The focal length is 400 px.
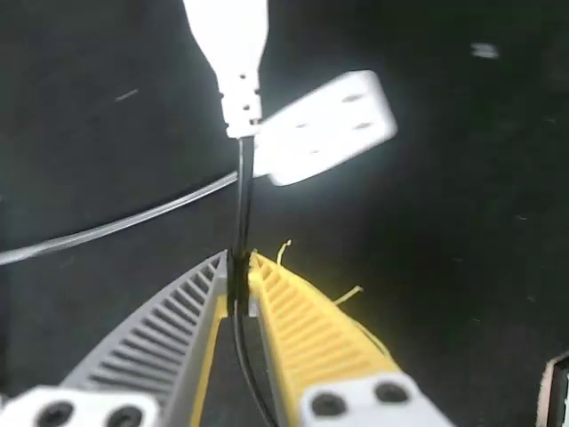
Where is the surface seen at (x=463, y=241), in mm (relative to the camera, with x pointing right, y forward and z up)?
(93, 200, -17)

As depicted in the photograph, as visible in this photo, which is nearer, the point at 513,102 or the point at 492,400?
the point at 513,102

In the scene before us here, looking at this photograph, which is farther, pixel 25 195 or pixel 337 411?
pixel 25 195

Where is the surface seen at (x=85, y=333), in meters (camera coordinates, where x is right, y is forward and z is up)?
(-0.097, 0.208, -0.064)

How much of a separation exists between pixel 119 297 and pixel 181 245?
0.042 meters

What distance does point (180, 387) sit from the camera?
0.257ft

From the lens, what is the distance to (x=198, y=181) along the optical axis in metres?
0.196

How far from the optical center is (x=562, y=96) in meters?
0.188

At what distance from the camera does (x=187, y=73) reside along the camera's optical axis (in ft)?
0.617

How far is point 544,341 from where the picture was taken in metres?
0.208

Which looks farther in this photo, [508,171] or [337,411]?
[508,171]

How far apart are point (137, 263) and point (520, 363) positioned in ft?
0.666

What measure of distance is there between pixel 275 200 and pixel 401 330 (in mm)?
93

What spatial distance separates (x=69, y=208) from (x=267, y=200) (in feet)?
0.315

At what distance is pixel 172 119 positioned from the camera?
19.1 cm

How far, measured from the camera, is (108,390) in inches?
3.02

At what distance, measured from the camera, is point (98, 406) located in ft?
0.227

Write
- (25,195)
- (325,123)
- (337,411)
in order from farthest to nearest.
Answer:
(25,195) > (325,123) > (337,411)

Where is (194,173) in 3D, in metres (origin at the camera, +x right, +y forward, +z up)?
(-0.039, 0.195, 0.016)

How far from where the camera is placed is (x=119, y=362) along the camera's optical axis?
8.4 centimetres

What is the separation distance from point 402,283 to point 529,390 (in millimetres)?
92

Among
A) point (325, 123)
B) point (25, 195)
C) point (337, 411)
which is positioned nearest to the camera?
point (337, 411)
